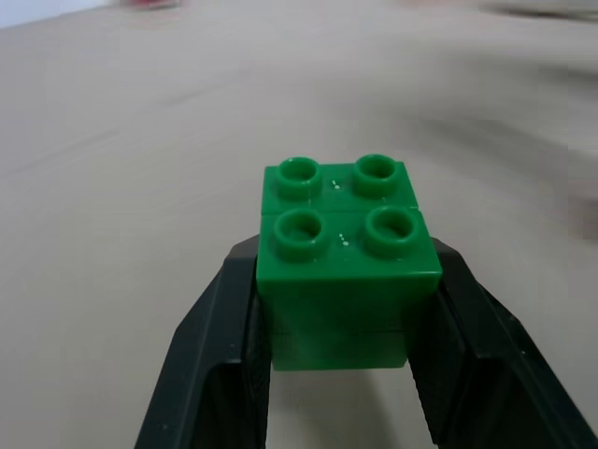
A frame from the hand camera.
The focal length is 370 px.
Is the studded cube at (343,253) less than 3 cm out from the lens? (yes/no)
No.
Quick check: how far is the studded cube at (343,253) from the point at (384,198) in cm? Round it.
Around 2 cm.
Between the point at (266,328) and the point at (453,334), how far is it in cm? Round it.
Around 3 cm.
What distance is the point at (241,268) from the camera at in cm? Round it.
Around 7 cm.
